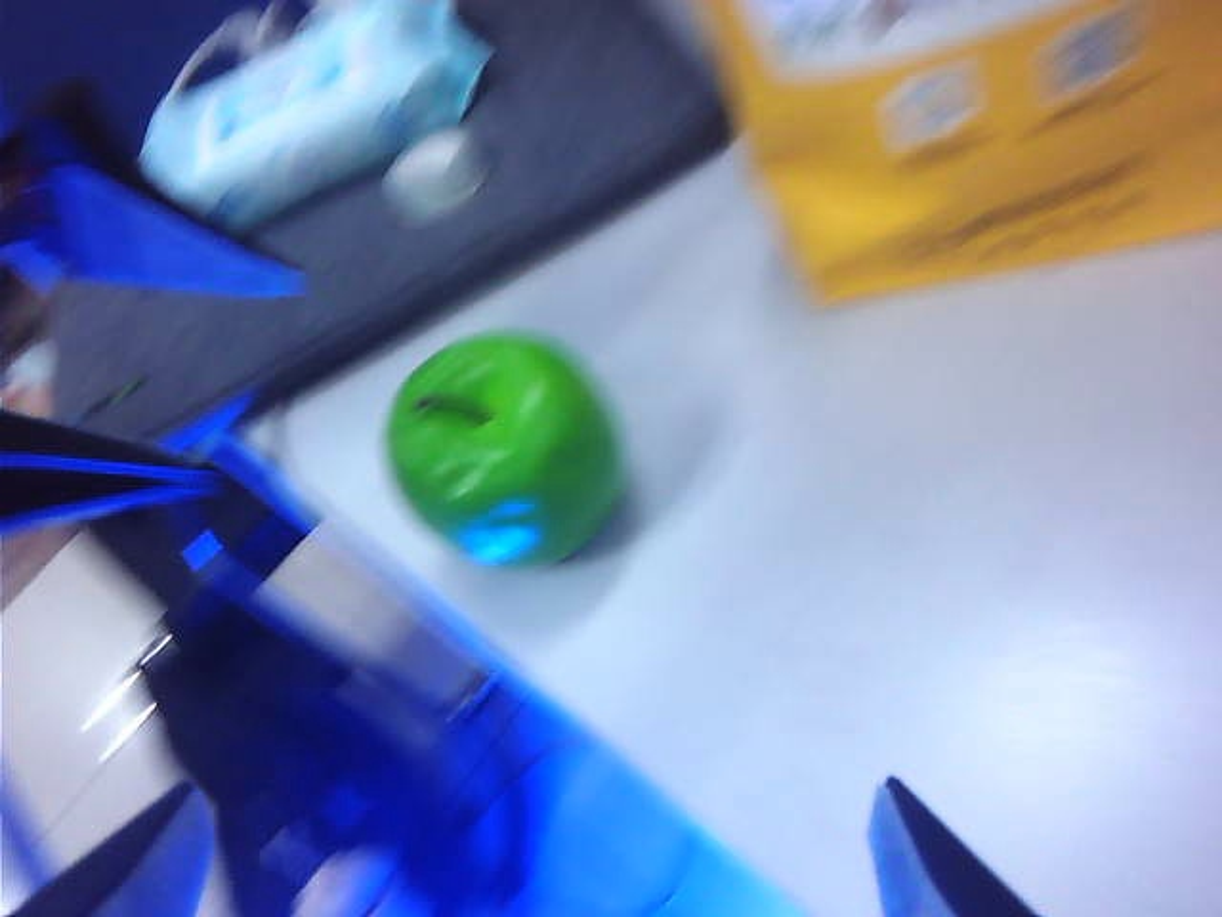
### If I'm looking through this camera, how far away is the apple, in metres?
0.270

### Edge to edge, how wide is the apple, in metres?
0.073

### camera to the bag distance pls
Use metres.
0.249

